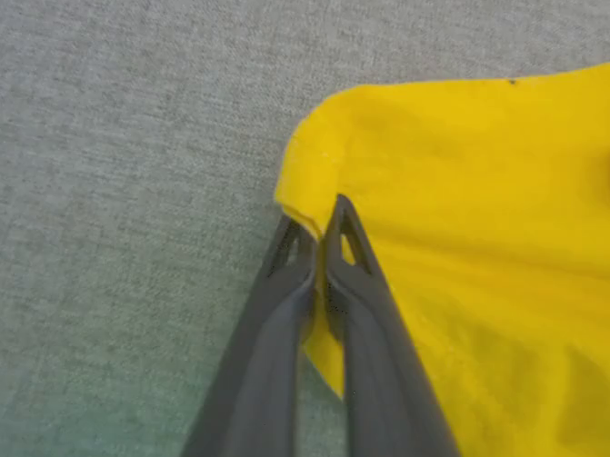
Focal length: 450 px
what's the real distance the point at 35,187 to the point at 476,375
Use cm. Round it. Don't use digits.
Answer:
Twelve centimetres
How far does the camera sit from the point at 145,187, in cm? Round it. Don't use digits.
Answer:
Eleven centimetres
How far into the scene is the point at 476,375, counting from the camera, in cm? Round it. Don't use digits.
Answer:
Twelve centimetres
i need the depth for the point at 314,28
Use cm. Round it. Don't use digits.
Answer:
Twelve centimetres
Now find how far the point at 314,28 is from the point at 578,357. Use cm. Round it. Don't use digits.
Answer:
Eleven centimetres
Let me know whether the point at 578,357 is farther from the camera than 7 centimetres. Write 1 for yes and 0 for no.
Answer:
1
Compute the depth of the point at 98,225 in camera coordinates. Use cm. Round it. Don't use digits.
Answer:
Eleven centimetres
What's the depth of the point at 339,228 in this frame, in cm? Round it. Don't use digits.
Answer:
Ten centimetres
